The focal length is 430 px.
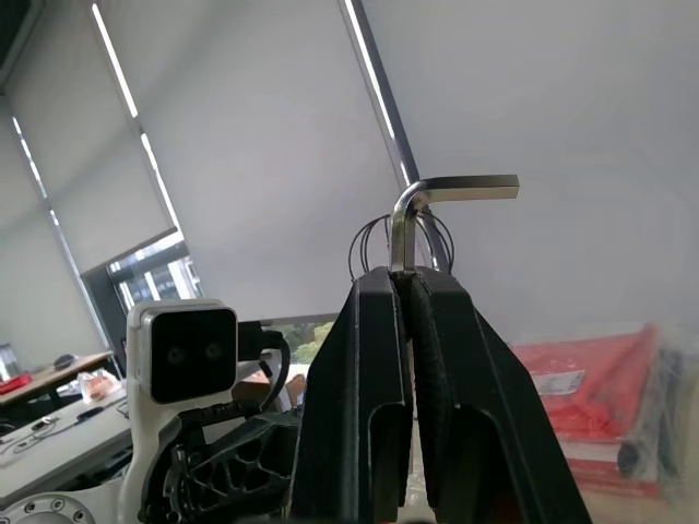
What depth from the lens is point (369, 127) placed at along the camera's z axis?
105.6 cm

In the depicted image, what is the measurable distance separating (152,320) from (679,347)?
21.18 inches

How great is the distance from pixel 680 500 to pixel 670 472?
0.083 ft

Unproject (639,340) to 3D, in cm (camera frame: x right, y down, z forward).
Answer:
(31.9, 8.9, 47.1)

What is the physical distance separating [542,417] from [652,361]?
0.480 meters

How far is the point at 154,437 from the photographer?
178 millimetres

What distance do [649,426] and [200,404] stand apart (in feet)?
1.229

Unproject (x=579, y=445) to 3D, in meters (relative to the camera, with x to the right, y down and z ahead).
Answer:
(0.197, 0.159, 0.364)

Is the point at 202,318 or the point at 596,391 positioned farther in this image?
the point at 596,391

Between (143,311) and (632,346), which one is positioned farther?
(632,346)

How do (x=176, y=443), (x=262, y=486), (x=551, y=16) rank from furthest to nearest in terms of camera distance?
1. (x=551, y=16)
2. (x=176, y=443)
3. (x=262, y=486)

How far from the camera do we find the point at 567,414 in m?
0.392

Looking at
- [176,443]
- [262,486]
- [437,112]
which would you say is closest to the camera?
[262,486]

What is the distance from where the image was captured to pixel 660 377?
1.386 feet

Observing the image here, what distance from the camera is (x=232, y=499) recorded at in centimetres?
12.0

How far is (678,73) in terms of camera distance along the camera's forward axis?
0.565 metres

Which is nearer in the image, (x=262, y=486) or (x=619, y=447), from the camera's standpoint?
(x=262, y=486)

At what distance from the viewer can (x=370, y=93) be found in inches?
40.01

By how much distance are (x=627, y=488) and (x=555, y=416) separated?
0.076 m

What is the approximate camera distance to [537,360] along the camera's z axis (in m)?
0.499

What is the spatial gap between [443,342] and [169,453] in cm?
13.9

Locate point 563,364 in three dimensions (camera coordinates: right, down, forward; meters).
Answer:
(0.234, 0.114, 0.467)

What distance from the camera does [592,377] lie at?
42.3 cm
